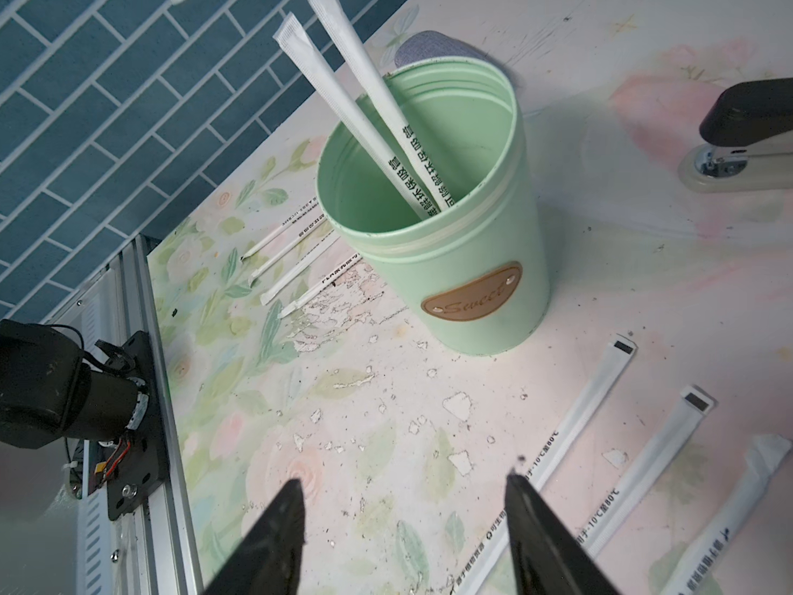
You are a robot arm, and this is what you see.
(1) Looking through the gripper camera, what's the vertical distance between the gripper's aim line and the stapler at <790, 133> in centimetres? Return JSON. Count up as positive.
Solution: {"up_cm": 6.7}
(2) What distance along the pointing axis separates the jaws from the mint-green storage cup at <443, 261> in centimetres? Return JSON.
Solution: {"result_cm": 9.8}
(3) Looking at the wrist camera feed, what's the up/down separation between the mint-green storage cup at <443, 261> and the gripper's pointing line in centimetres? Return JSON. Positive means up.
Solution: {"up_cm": 1.9}
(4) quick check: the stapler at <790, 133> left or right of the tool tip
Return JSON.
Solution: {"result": "right"}
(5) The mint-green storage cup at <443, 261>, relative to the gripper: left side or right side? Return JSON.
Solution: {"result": "right"}
